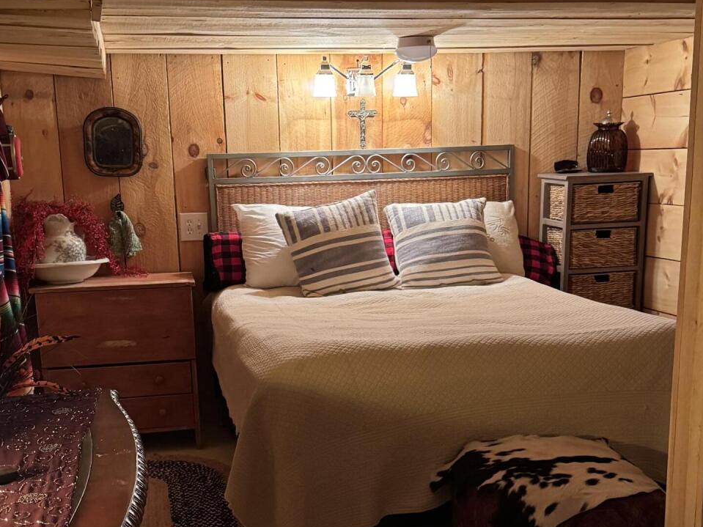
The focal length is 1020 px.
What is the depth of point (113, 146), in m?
4.80
